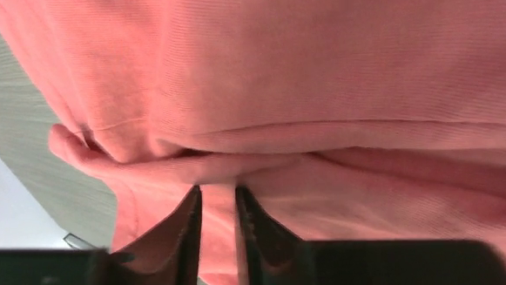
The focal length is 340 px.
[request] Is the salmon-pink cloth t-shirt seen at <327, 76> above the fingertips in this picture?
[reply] Yes.
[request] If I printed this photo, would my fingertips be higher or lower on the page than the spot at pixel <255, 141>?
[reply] In the photo, the fingertips appear lower than the spot at pixel <255, 141>.
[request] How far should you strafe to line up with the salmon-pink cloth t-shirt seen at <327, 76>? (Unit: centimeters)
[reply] Close to 2.9 cm to the right.
